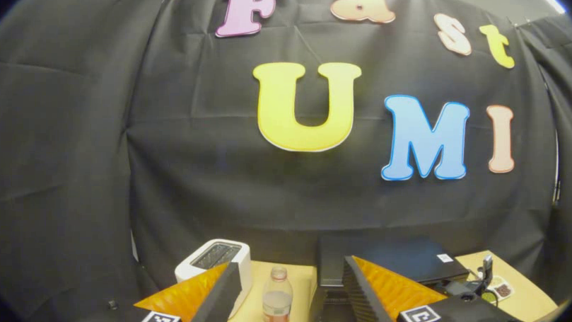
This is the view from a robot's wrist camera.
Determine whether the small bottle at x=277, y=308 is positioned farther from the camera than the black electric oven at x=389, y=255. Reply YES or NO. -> NO
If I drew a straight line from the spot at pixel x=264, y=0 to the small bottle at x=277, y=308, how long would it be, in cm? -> 116.8 centimeters
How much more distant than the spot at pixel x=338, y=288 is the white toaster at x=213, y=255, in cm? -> by 14.0 centimeters
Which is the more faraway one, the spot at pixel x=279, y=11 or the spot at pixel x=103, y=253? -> The spot at pixel x=279, y=11 is farther.
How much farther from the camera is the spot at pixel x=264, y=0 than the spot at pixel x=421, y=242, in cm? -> 18.8 centimeters more distance.
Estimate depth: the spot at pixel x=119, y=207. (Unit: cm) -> That's 67.6 centimeters.
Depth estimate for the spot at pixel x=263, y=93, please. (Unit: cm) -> About 73.0 centimeters from the camera.
